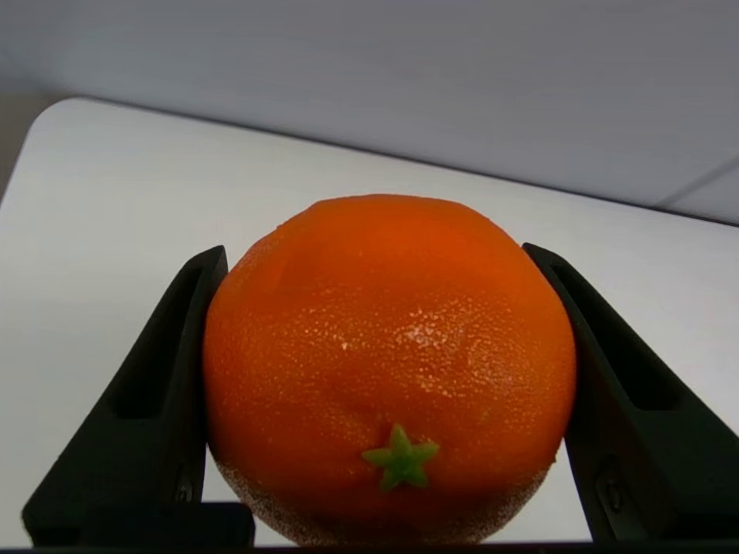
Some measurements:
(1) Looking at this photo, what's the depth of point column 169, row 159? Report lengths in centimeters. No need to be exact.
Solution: roughly 30 centimeters
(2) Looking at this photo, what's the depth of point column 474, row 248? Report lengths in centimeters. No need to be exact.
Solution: roughly 8 centimeters
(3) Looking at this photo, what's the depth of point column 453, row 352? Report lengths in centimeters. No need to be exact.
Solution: roughly 7 centimeters
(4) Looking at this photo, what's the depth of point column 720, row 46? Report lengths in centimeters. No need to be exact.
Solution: roughly 18 centimeters
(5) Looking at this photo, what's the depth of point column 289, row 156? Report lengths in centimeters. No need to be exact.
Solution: roughly 31 centimeters
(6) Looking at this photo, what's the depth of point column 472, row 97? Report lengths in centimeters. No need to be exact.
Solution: roughly 24 centimeters
